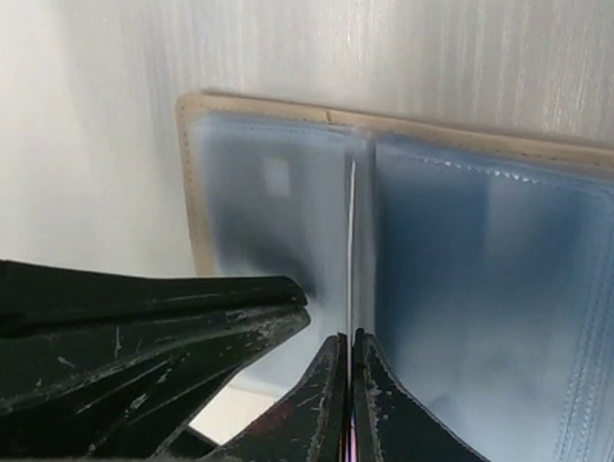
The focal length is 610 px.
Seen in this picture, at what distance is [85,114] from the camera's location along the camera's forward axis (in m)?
0.243

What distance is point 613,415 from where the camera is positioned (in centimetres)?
12.7

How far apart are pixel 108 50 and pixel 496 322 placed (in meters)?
0.162

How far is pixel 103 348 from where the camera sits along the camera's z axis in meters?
0.147

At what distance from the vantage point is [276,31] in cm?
16.6

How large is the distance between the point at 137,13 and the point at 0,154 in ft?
0.466

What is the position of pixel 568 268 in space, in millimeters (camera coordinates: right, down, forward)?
(57, 8, 125)

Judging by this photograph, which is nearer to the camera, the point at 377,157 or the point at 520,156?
the point at 520,156

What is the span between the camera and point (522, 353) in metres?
0.138

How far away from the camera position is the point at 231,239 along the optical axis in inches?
7.99

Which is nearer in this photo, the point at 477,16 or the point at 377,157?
the point at 477,16

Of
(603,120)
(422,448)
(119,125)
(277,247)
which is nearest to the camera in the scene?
(422,448)

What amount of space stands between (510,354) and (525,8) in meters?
0.078

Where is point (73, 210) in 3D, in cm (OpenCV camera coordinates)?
(-10.2, -0.9, 27.5)

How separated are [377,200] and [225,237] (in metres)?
0.068

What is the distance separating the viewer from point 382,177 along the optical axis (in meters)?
0.152

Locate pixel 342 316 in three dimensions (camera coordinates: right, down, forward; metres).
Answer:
(0.011, 0.025, 0.177)

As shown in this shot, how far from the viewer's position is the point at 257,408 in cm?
23.0

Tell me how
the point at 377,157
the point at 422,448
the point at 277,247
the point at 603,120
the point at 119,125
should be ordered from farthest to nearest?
the point at 119,125 → the point at 277,247 → the point at 377,157 → the point at 603,120 → the point at 422,448

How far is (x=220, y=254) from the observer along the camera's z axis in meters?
0.210

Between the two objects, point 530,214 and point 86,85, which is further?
point 86,85

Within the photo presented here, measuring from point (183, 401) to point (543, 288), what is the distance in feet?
0.360
